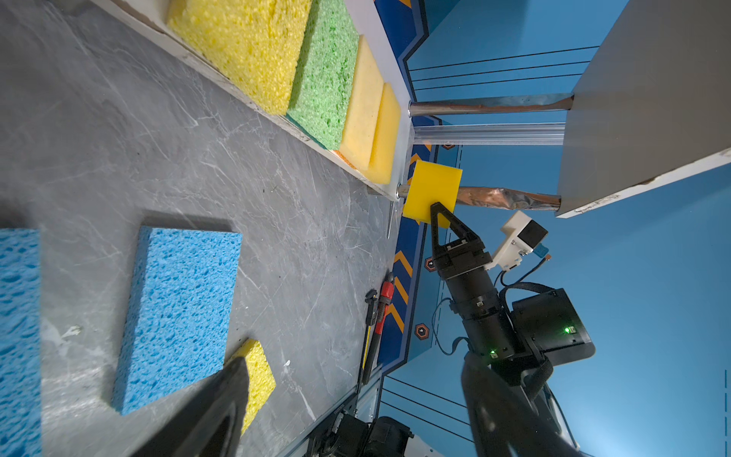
Question: Direction check: does moving the blue sponge near (186,262) to the green sponge near (326,65) mean going left or right in the image?
Answer: right

Question: i'm wondering: would 6 centimetres forward leave the fingertips short of the blue sponge near (186,262)?
Answer: yes

Question: Camera directions only: what left/right, up/down and forward/back move takes the small yellow sponge near (356,145) to the blue sponge near (186,262)? I need it in cm.
Answer: left: 13.1 centimetres, then down: 10.8 centimetres, then back: 8.1 centimetres

Question: Hey, in this wrist-cam shot, is the green sponge near (326,65) down or up from the blue sponge near (186,262)?
Answer: up

